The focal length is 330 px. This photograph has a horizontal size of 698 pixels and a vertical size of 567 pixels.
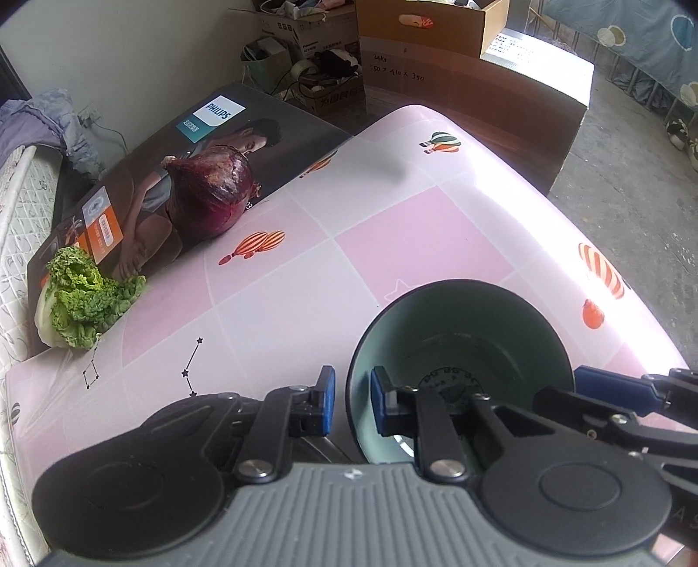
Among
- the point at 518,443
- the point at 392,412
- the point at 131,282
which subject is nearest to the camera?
the point at 518,443

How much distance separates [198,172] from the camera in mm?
264

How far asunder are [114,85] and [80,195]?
49.4 cm

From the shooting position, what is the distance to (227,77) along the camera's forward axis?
1.189 metres

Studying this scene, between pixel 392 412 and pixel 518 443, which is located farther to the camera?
pixel 392 412

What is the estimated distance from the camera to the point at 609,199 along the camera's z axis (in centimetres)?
82.0

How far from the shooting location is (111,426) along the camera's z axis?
0.199 metres

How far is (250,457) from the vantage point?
0.063 m

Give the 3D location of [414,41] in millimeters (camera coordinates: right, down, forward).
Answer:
(140, -570, 547)

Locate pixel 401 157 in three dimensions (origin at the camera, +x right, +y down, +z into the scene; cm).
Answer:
(4.7, -13.3, 28.5)

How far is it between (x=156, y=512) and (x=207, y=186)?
0.285 m

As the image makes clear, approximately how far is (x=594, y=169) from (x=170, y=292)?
4.306 ft

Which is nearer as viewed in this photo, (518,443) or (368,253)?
(518,443)

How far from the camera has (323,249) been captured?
0.797ft

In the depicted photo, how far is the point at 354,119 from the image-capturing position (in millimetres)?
1046

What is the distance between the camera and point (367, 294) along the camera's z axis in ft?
0.738

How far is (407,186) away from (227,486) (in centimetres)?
25.8

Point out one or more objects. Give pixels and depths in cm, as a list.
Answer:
- red onion (214,192): 27.3 cm
- celadon bowl (463,349): 17.3 cm
- pink balloon-print counter (384,244): 24.0 cm
- lettuce (83,301): 25.0 cm
